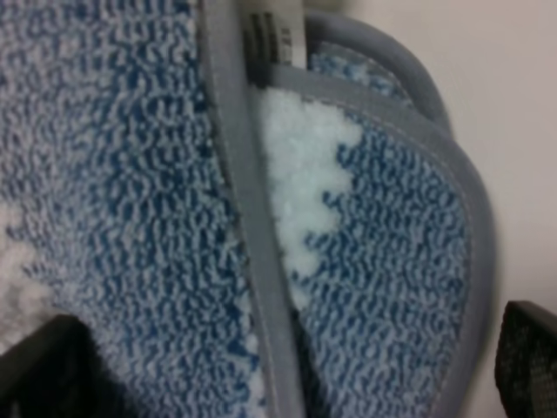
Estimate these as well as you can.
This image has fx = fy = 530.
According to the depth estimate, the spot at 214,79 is 8.8 cm from the camera.
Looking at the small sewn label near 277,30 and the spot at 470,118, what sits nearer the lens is the small sewn label near 277,30.
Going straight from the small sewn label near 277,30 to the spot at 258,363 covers 5.8 cm.
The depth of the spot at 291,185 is 9.4 cm.
